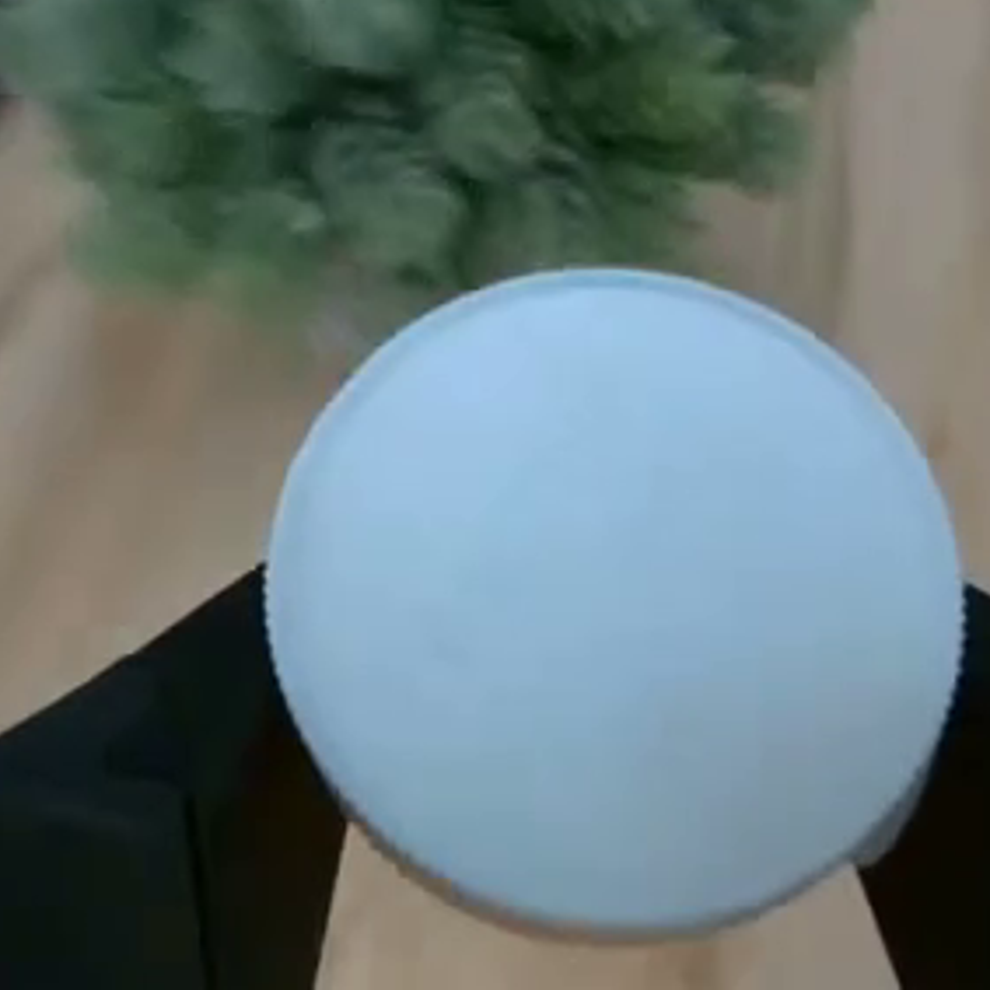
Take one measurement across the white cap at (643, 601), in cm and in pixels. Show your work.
Real span ≈ 4.4 cm
Edges: (267, 601), (960, 601)
Span in the image = 960 − 267 = 693 px
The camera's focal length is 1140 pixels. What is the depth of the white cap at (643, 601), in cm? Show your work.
Depth = focal length × real span / span in the image = 1140 × 4.4 / 693 = 7.2 cm
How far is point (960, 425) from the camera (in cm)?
23.6
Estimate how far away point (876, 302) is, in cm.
25.5
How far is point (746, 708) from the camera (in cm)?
6.8
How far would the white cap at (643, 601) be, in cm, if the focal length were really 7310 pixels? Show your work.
Depth = focal length × real span / span in the image = 7310 × 4.4 / 693 = 46.4 cm
